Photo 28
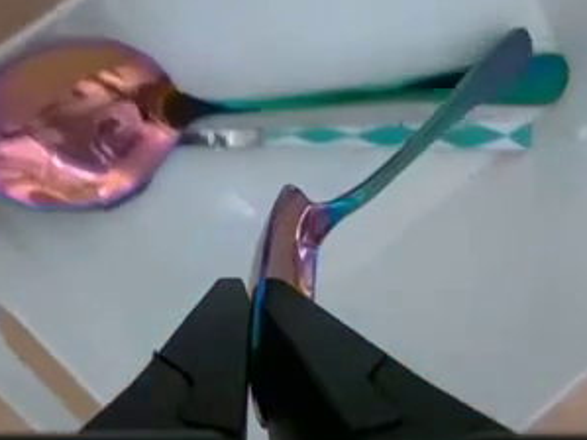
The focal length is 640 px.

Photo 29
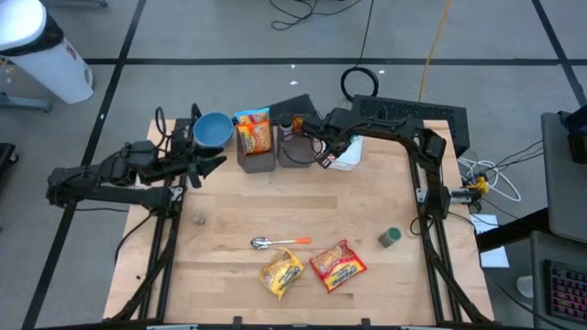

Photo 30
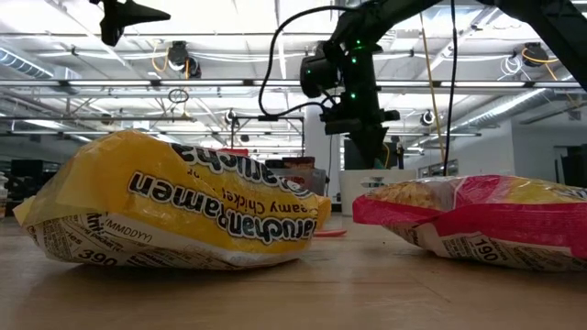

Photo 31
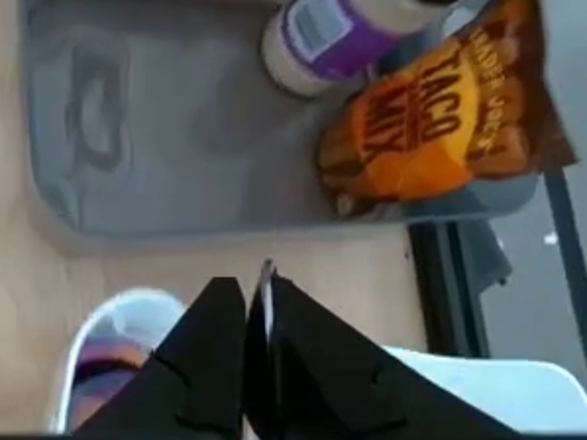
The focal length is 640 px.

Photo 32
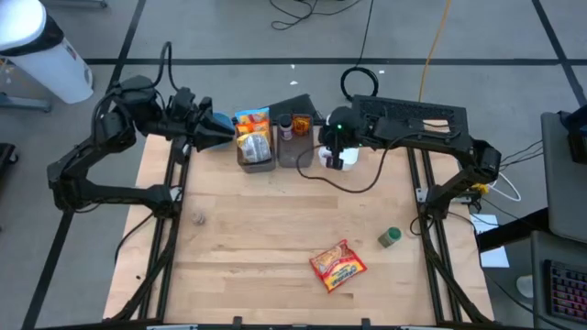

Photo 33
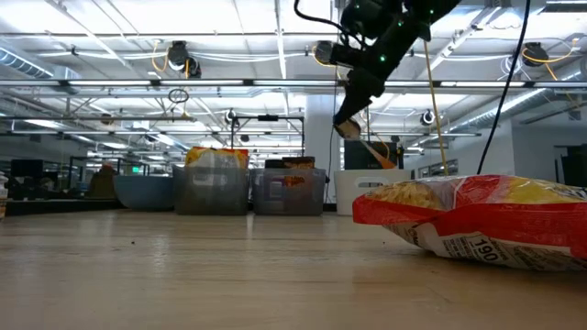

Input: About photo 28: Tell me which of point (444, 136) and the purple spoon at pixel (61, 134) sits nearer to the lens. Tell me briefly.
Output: Looks like the purple spoon at pixel (61, 134).
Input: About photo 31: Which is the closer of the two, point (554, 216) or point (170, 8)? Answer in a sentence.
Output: Point (170, 8) is in front.
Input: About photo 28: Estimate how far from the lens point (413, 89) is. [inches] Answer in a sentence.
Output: I'd estimate 8.2 inches.
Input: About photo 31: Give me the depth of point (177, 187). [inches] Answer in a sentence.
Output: Its depth is about 10.9 inches.
